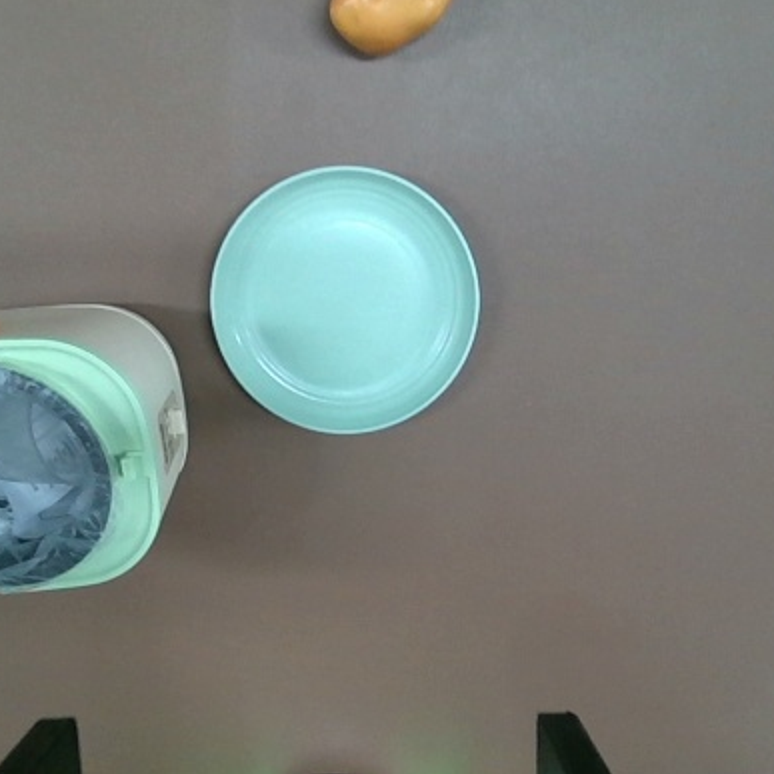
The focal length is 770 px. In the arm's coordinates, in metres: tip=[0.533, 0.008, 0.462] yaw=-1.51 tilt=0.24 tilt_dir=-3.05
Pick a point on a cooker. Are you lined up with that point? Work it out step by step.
Cooker: at (17, 471)
Where the gripper would land: (346, 295)
Error right in the picture ≈ -0.187 m
Error up in the picture ≈ -0.062 m
Picture right, in the arm's axes = (cos(yaw), sin(yaw)) = (cos(-1.51), sin(-1.51)) = (0.061, -0.998)
Picture up, in the arm's axes = (-sin(yaw), cos(yaw)) = (0.998, 0.061)
Move = error right * picture right + error up * picture up = -0.187 * (0.061, -0.998) + (-0.062) * (0.998, 0.061) = (-0.073, 0.183) m
Goal = tip + move = (0.533, 0.008) + (-0.073, 0.183) = (0.460, 0.191) m
Length of the move = sqrt((-0.073)^2 + 0.183^2) = 0.197 m
Lined up (within 0.02 m)? 0.197 >= 0.02, so no
